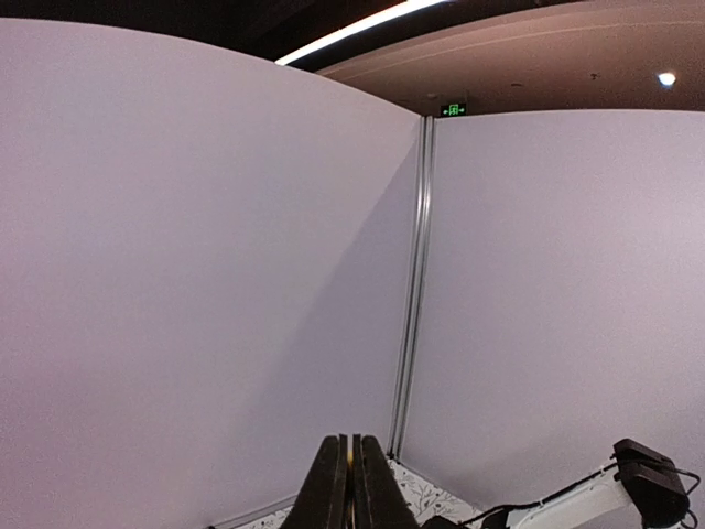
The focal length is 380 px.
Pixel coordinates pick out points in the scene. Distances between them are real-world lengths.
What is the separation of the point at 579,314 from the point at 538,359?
0.137 m

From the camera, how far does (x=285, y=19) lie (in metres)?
2.909

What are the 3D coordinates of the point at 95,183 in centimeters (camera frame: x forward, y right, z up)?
(45.6, -37.1, 11.1)

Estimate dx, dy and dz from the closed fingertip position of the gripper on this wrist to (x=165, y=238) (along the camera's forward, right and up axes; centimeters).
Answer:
(45.0, -28.8, 8.4)

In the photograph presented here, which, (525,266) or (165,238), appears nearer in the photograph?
(165,238)

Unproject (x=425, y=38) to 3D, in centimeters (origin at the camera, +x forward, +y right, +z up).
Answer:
(247.2, 58.3, 167.6)

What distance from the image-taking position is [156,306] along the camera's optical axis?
54.5 centimetres

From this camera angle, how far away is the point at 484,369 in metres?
0.815

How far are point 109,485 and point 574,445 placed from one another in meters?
0.921

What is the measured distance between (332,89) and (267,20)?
308.0 cm

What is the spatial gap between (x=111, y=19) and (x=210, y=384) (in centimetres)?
354.9

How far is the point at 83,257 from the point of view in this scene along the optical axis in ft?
1.502

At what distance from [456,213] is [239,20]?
3.599m

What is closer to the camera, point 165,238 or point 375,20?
point 165,238

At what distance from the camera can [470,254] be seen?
84.4cm

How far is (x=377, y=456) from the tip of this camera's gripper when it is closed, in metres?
0.017

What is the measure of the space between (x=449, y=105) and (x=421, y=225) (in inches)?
120.97

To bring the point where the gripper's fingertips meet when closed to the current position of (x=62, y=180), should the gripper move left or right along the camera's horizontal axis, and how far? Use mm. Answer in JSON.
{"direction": "left", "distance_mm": 410}

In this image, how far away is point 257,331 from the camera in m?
0.677

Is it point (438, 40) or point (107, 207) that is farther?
point (438, 40)

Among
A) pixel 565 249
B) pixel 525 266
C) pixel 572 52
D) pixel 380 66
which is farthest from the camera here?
pixel 380 66

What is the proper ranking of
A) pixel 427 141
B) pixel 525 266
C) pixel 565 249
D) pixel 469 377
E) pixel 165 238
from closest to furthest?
1. pixel 165 238
2. pixel 565 249
3. pixel 525 266
4. pixel 469 377
5. pixel 427 141

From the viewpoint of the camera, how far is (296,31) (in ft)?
10.047

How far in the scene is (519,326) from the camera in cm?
75.3

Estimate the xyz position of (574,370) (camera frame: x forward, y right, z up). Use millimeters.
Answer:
(652, 462, -228)

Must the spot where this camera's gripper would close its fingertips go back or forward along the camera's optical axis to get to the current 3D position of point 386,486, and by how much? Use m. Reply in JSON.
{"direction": "back", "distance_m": 0.027}

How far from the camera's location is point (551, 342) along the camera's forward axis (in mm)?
694
